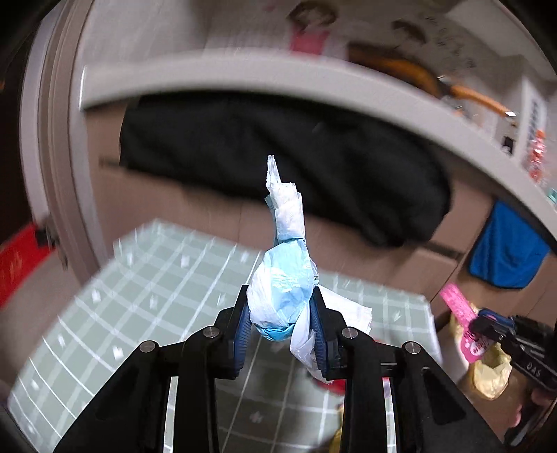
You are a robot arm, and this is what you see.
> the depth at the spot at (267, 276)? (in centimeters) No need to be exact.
11 cm
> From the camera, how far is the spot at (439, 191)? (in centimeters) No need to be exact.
24 cm
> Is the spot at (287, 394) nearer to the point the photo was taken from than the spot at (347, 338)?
No
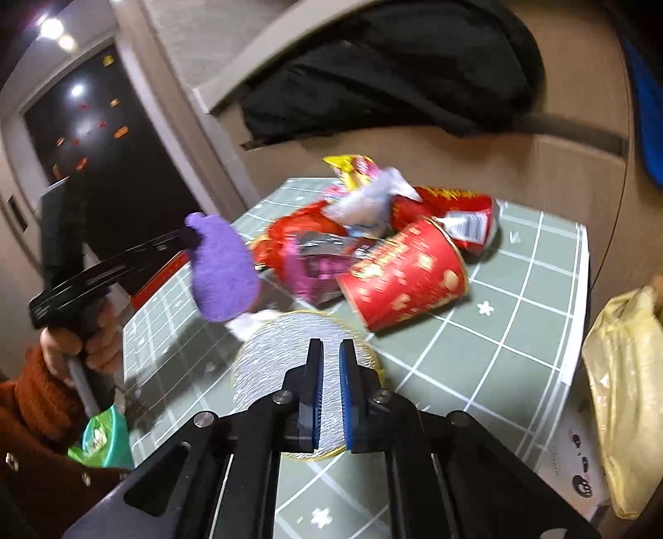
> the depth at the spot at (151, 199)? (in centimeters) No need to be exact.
157 cm
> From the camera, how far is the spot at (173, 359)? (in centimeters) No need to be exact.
27 cm
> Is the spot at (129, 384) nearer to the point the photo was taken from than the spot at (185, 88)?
Yes
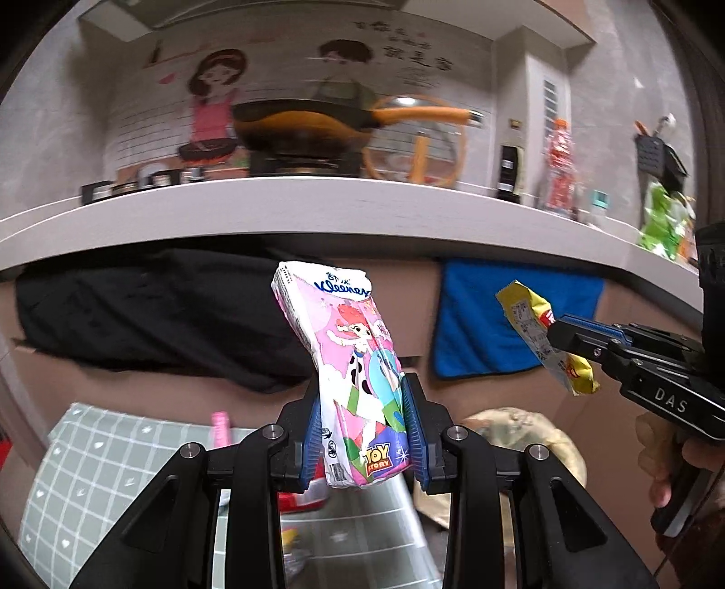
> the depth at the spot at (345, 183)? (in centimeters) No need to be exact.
23 cm
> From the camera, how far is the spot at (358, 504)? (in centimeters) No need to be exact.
27 cm
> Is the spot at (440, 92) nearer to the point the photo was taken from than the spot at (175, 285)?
No
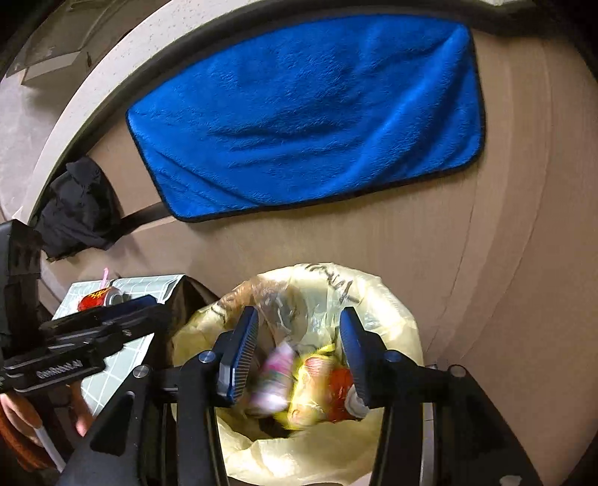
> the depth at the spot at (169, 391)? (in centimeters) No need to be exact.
6 cm
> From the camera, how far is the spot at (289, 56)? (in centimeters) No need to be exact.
13 cm
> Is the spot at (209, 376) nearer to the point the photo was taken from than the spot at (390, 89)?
Yes
